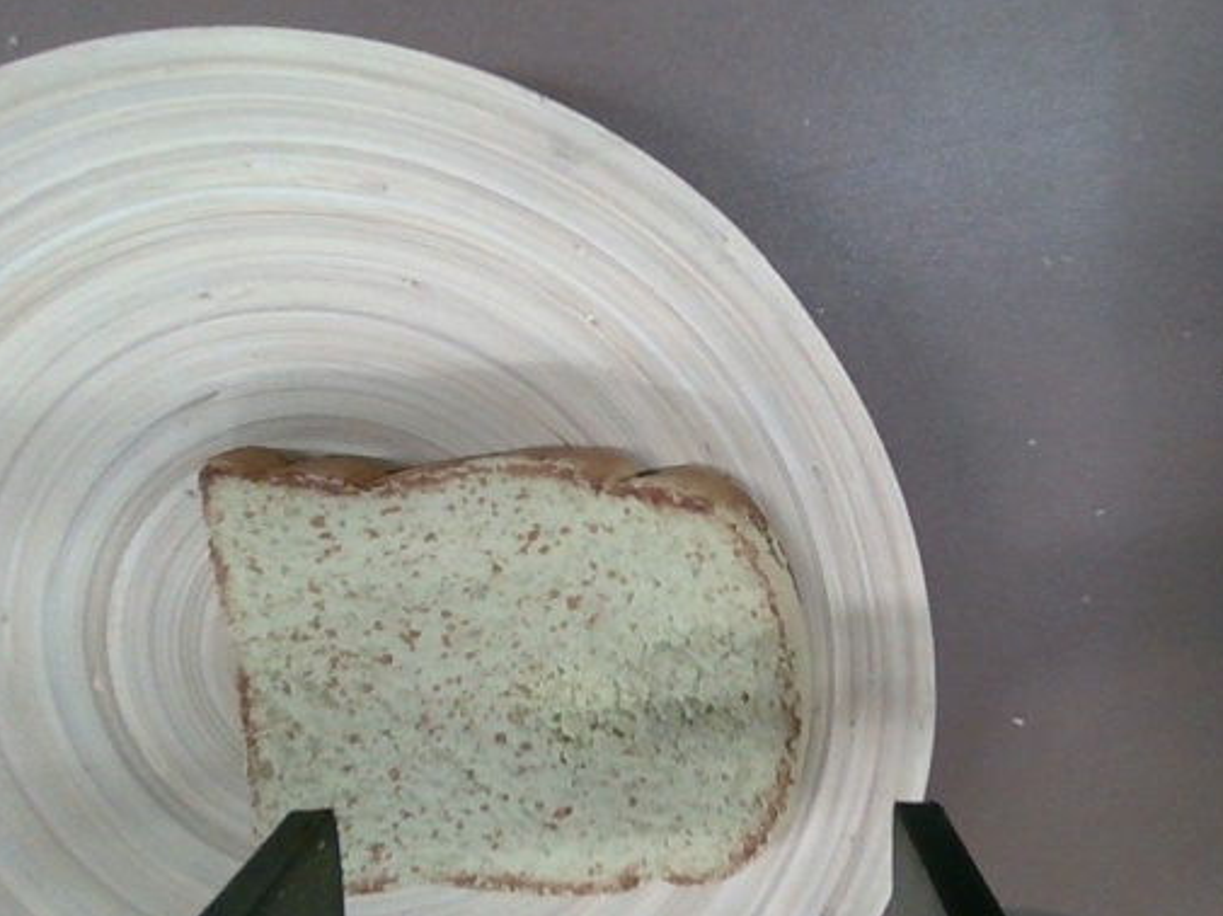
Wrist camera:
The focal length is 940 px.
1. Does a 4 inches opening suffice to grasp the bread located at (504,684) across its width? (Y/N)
N.
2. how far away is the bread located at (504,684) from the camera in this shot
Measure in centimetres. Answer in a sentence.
The estimated depth of the bread located at (504,684) from the camera is 23.0 centimetres.
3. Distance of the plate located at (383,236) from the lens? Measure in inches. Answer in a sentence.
From where the picture was taken, the plate located at (383,236) is about 8.4 inches away.
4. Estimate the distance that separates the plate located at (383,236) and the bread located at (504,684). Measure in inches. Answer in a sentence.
Taking depth into account, the plate located at (383,236) and the bread located at (504,684) are 4.3 inches apart.
